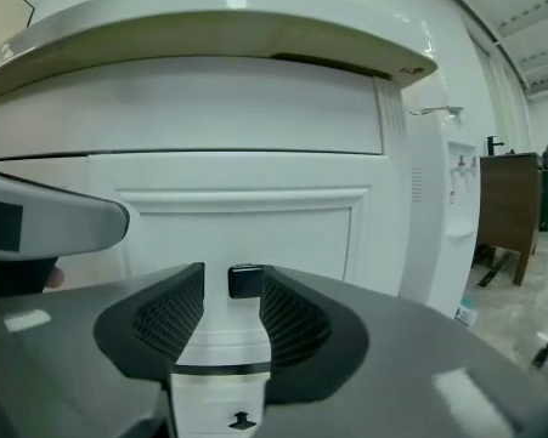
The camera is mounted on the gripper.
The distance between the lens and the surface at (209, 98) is 12.8 cm.
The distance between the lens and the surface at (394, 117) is 18.2 cm.
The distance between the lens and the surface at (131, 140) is 11.6 cm.
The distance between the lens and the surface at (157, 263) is 14.1 cm.
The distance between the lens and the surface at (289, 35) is 10.7 cm.
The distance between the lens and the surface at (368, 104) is 17.1 cm.
